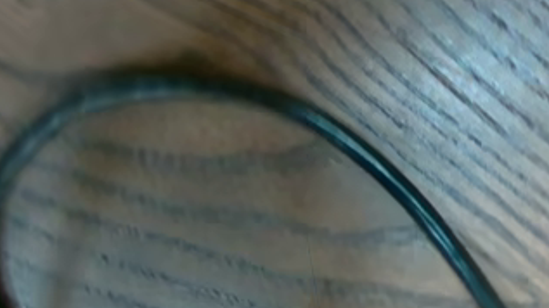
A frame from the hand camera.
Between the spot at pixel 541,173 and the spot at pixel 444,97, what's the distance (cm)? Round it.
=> 3 centimetres
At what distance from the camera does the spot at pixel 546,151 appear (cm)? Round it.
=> 12 centimetres
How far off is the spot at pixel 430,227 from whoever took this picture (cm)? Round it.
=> 12 centimetres
